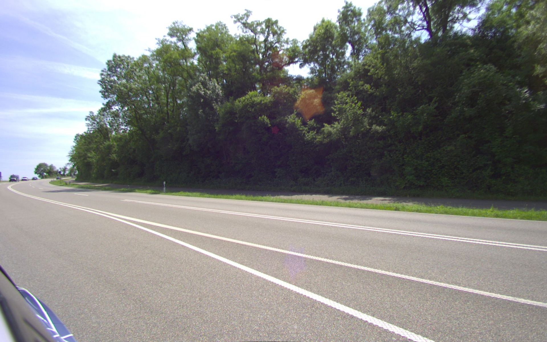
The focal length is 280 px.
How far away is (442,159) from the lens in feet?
54.5

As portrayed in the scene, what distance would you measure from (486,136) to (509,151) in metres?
1.31

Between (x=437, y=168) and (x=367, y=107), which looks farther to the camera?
(x=367, y=107)

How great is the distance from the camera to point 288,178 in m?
24.6

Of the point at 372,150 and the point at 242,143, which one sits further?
the point at 242,143

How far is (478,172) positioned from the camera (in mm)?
15678

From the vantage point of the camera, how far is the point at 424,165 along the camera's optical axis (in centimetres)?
1726

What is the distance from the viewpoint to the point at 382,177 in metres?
19.3

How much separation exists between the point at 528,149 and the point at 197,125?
2915 cm

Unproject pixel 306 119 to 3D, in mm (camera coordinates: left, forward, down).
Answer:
(-3436, 26413, -4593)

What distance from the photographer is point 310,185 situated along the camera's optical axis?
22.6m

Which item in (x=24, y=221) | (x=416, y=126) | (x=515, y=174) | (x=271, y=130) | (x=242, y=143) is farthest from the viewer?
(x=242, y=143)

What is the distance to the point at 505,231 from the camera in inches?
260

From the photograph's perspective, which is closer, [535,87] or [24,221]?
[24,221]

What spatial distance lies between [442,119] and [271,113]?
523 inches

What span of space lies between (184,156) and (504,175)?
3178 cm

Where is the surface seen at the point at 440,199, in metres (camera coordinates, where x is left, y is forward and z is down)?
(-9.17, 15.18, 1.55)

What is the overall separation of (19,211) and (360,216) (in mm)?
15078

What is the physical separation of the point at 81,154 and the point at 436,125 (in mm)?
84987

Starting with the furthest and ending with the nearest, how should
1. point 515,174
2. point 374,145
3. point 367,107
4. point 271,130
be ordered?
point 271,130
point 367,107
point 374,145
point 515,174

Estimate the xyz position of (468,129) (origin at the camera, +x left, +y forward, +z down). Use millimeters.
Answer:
(-11510, 16446, -2270)

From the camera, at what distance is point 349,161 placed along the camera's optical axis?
2110 cm

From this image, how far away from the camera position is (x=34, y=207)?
14734 millimetres
